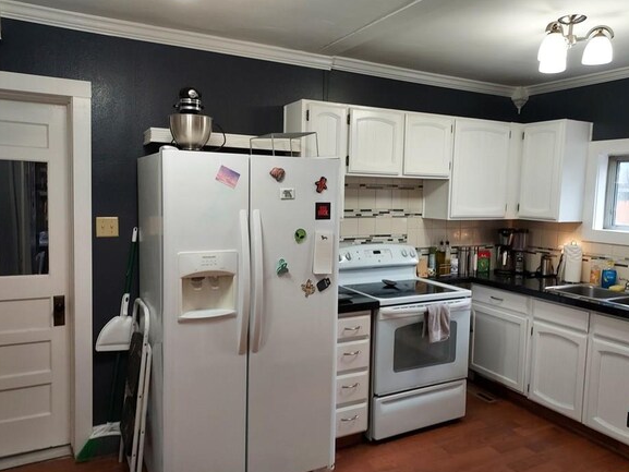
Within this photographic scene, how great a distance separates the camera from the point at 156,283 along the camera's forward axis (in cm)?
229

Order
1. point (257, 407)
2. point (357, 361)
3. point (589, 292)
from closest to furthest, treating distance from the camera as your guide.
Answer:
point (257, 407)
point (357, 361)
point (589, 292)

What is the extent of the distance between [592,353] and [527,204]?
1.24 meters

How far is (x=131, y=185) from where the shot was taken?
2.73 meters

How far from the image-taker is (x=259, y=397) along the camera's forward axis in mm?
2382

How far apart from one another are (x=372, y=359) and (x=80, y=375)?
163 cm

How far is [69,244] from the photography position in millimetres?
2705

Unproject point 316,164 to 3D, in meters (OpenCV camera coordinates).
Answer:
(0.01, -0.36, 2.43)

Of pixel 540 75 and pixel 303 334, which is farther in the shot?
pixel 540 75

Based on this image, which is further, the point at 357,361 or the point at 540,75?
the point at 540,75

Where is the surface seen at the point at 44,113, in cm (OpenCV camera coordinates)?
(-141, -64, 259)

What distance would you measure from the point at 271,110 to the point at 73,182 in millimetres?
1209

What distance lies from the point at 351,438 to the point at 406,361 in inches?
22.3

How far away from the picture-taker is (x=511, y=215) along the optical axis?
3730 millimetres

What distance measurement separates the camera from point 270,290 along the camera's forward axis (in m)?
2.36

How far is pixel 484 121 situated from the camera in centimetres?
353

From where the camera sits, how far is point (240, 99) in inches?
116

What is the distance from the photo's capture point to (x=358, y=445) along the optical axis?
292cm

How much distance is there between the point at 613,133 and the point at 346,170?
1946 millimetres

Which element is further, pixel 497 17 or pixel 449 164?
pixel 449 164

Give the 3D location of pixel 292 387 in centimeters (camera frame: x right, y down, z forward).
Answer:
(-11, 76, 246)

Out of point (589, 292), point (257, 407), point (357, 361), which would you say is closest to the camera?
point (257, 407)

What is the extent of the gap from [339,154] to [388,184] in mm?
682
